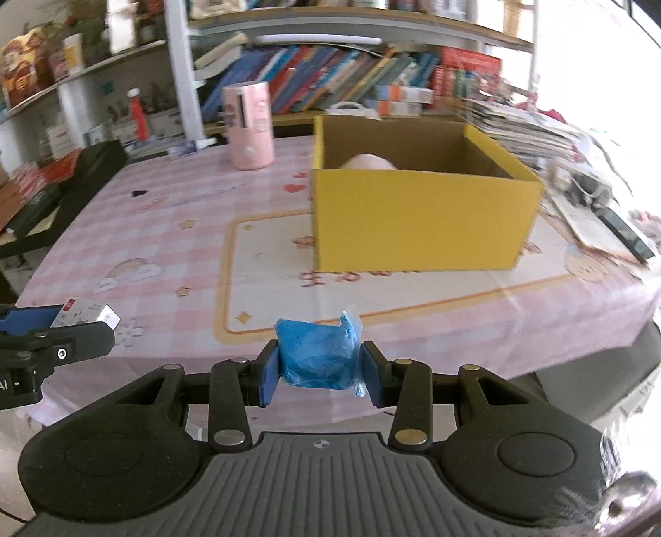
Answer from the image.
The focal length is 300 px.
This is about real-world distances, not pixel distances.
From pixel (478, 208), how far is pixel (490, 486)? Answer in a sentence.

The direct distance between pixel (478, 208) and pixel (490, 486) works out to 0.284 m.

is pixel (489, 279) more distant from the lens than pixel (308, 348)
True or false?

true

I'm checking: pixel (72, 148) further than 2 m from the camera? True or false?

false

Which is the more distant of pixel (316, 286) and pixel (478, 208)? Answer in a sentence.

In this photo, of pixel (316, 286) and pixel (478, 208), the more distant one is pixel (316, 286).

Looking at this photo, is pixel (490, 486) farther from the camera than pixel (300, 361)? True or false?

false

